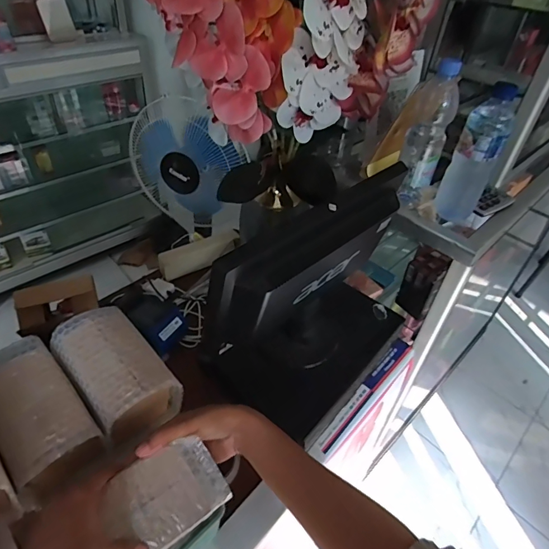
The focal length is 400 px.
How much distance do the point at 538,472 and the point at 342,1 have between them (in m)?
1.596

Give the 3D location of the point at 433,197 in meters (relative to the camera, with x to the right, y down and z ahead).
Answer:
(0.285, -0.140, 0.728)

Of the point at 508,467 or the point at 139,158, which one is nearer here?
the point at 139,158

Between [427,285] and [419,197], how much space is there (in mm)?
171

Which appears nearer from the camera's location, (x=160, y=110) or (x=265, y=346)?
(x=265, y=346)

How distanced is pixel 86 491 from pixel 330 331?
1.575 feet

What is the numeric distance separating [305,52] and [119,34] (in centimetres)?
144.7

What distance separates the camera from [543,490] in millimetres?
1399

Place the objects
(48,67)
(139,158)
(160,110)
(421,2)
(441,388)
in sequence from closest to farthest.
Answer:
(421,2)
(139,158)
(48,67)
(441,388)
(160,110)

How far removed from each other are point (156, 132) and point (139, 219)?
2.715 feet

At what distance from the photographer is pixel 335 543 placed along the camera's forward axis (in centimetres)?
40.5

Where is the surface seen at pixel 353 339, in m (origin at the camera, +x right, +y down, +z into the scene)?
(0.145, 0.117, 0.760)

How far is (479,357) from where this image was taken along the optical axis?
171.6 centimetres

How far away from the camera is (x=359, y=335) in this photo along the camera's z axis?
76.6 centimetres

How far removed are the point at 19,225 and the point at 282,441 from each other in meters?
1.730

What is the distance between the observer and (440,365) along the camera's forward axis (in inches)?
57.76

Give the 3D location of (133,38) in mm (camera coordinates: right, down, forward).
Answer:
(-593, -989, 1612)

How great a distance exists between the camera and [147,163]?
125.7 centimetres

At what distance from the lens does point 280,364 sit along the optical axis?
27.49 inches

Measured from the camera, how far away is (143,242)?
6.518ft

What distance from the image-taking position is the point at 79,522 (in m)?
0.352

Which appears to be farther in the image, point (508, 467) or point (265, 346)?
point (508, 467)

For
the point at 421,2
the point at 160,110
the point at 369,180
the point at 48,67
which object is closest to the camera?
the point at 421,2
